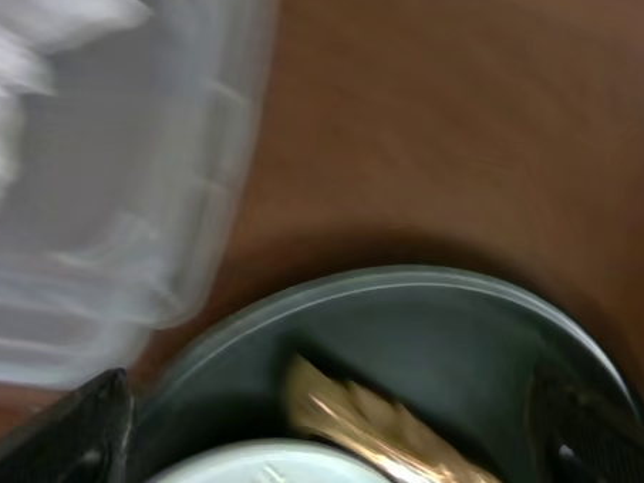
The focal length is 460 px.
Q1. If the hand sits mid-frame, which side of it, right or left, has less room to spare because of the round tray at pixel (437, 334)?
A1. Right

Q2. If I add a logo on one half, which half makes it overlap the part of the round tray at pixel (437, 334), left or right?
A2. Right

